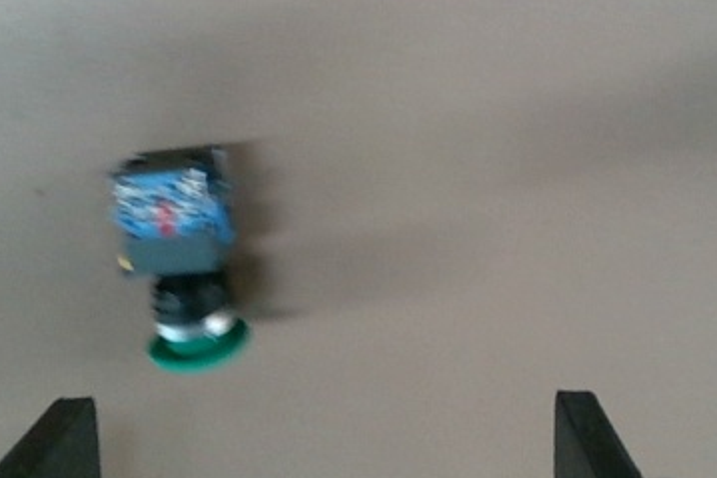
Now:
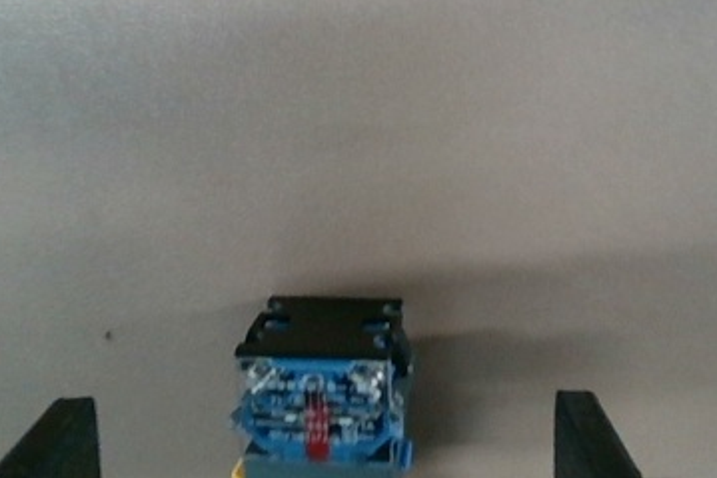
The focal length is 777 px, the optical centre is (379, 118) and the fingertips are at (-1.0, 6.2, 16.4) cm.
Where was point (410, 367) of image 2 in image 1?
[226, 183]
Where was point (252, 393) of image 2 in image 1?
[121, 199]
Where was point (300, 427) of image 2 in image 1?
[154, 217]
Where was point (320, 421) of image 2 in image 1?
[165, 212]
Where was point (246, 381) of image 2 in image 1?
[116, 192]
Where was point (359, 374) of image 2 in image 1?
[183, 181]
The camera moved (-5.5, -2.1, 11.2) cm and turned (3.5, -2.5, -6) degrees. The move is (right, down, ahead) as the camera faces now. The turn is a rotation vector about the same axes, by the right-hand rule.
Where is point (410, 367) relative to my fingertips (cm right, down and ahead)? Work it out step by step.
Same point in image 1: (226, 183)
Lens distortion: small
Without the rotation = (226, 183) rotated by (-3.5, 2.5, 6) degrees = (252, 216)
Disparity in x = 252 - 410 = -158 px
Pixels from centre = 252 - 379 = -127 px
Depth = (focal length * move right - pixels from centre * move ahead) / disparity = (777 * (-5.5) - (-127) * 11.2) / (-158) = (-4273.5 - (-1422.4)) / (-158) = -2851.1 / (-158) = 18.0 cm
Right of the camera = (x - centre x) * depth / focal length = (410 - 379) * 18.0 / 777 = 0.7 cm
Down from the camera = (y - centre y) * depth / focal length = (367 - 118) * 18.0 / 777 = 5.8 cm
Offset = (right, down, depth) - fingertips = (0.7, 5.8, 18.0) - (-1.0, 6.2, 16.4) = (1.7, -0.4, 1.6) cm
Would the fingertips close on that exact spot? no
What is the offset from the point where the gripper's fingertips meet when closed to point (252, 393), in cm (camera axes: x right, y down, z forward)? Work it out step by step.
Same point in image 1: (121, 199)
Lens distortion: small
Without the rotation = (121, 199) rotated by (-3.5, 2.5, 6) degrees = (147, 220)
Disparity in y = 220 - 393 = -173 px
Pixels from centre = 220 - 118 = 102 px
Depth = (focal length * move down - pixels from centre * move ahead) / disparity = (777 * (-2.1) - 102 * 11.2) / (-173) = (-1631.7 - 1142.4) / (-173) = -2774.1 / (-173) = 16.0 cm
Right of the camera = (x - centre x) * depth / focal length = (252 - 379) * 16.0 / 777 = -2.6 cm
Down from the camera = (y - centre y) * depth / focal length = (393 - 118) * 16.0 / 777 = 5.7 cm
Offset = (right, down, depth) - fingertips = (-2.6, 5.7, 16.0) - (-1.0, 6.2, 16.4) = (-1.6, -0.5, -0.4) cm
Would the fingertips close on that exact spot? yes
